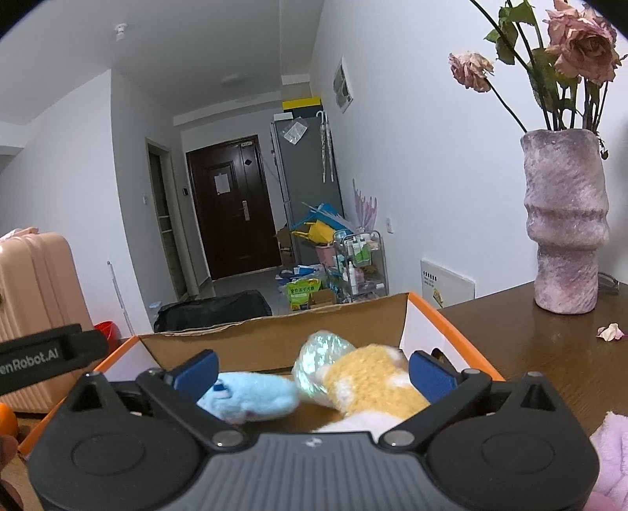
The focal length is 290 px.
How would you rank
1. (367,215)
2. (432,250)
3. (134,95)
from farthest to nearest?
(134,95) → (367,215) → (432,250)

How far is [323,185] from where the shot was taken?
272.9 cm

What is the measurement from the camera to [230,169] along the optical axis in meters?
4.178

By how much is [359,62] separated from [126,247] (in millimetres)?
2308

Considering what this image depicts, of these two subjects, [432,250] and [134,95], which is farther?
[134,95]

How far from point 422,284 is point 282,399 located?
1.226m

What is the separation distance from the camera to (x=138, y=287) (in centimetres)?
227.6

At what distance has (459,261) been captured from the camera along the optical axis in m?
0.982

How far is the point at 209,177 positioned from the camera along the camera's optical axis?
13.642 ft

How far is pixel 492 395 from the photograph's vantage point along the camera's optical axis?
76 millimetres

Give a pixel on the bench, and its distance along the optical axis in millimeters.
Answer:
(550, 354), 230 millimeters

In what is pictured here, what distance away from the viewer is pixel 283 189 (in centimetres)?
270.1

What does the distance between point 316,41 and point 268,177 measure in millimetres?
2427

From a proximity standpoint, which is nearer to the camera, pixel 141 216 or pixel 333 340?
pixel 333 340

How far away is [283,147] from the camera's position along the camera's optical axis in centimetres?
257.9

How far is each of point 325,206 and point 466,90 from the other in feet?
5.891

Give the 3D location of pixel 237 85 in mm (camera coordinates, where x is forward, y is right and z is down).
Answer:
(3171, -1041, -2666)

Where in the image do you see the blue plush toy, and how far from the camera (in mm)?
[251, 397], 204 mm

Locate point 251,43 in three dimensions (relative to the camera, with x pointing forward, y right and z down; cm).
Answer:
(217.6, -64.0, -243.6)
